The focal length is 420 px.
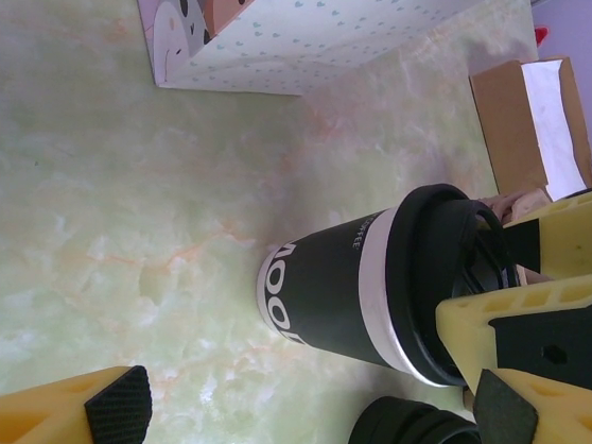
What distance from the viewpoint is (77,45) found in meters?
0.208

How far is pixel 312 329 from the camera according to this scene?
214 millimetres

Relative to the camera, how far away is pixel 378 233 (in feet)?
0.582

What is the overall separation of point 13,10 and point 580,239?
0.902 ft

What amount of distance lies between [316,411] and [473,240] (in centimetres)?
16.6

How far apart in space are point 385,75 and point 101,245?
0.286m

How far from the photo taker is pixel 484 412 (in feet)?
0.299

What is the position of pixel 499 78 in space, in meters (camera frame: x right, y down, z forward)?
(0.229, -0.162, 0.464)

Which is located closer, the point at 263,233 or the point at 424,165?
the point at 263,233

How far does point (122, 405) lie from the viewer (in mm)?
84

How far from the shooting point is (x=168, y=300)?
0.716 ft

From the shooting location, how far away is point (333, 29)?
0.637 feet

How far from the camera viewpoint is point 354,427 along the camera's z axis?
0.951 ft

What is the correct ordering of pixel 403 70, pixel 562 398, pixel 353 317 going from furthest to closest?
pixel 403 70 > pixel 353 317 > pixel 562 398

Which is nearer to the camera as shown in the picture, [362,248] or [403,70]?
[362,248]

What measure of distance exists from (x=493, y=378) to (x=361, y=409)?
0.775ft

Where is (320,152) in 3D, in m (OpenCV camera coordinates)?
(0.018, -0.051, 0.308)

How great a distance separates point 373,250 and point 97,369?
0.138 m

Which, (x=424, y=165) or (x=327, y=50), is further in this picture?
(x=424, y=165)

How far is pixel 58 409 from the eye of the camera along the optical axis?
0.069 metres

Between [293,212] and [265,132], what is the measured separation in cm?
5.6

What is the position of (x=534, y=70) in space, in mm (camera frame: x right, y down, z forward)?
(316, -200, 544)

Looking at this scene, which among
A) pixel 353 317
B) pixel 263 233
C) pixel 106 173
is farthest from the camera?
pixel 263 233
